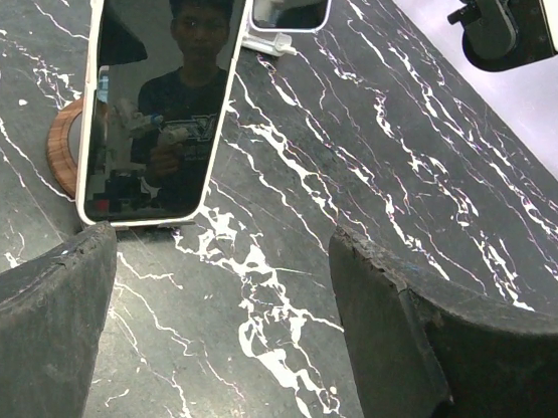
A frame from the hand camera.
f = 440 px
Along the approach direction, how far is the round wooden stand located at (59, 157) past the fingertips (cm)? Around 9.9 cm forward.
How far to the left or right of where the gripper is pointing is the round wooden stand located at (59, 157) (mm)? Estimate: 101 mm to the left.
